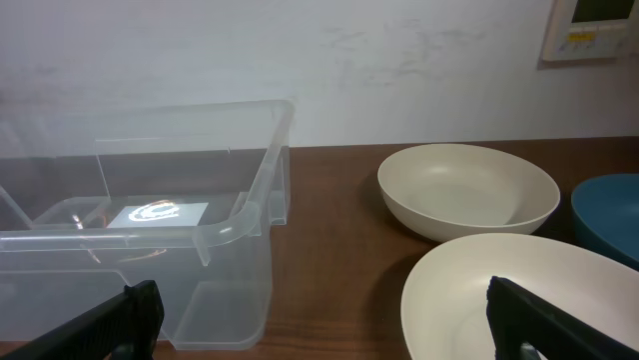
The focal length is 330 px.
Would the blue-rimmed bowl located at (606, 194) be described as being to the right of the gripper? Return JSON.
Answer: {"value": true}
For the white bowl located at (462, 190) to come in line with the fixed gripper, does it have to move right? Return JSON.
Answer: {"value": false}
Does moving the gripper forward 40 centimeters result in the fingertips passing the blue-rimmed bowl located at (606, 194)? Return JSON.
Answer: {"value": true}
